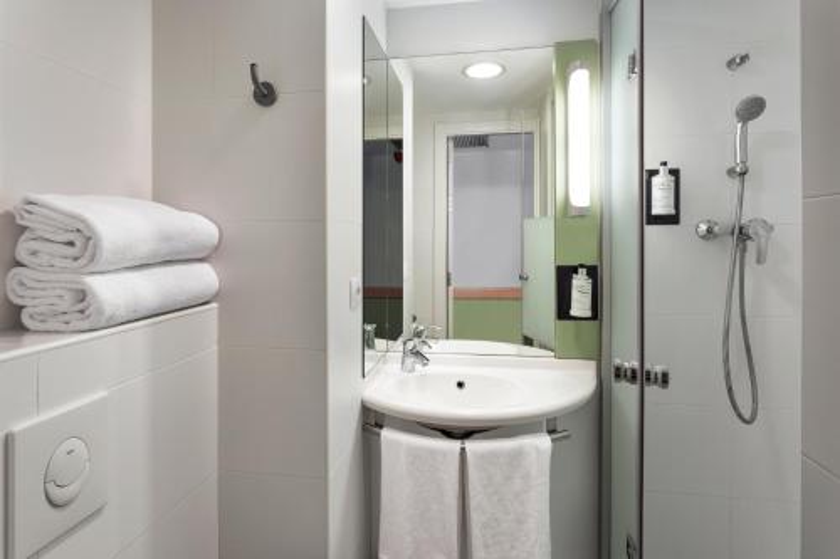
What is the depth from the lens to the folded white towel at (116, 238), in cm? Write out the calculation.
Edges: (21, 234), (219, 233)
Physical span across the view: about 31.2 cm
Span in pixels = sqrt((219 - 21)^2 + (234 - 233)^2) = 198 px
Focal length: about 460 px
Depth = focal length * physical span / span in pixels = 460 * 31.2 / 198 = 72.5 cm
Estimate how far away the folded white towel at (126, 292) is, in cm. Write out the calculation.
Edges: (9, 300), (218, 293)
Physical span across the view: about 32.9 cm
Span in pixels = sqrt((218 - 9)^2 + (300 - 293)^2) = 209 px
Depth = focal length * physical span / span in pixels = 460 * 32.9 / 209 = 72.4 cm
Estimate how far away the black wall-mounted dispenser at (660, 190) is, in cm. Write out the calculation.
Edges: (663, 161), (663, 225)
Physical span across the view: about 17.5 cm
Span in pixels = 225 - 161 = 64 px
Depth = focal length * physical span / span in pixels = 460 * 17.5 / 64 = 125.8 cm
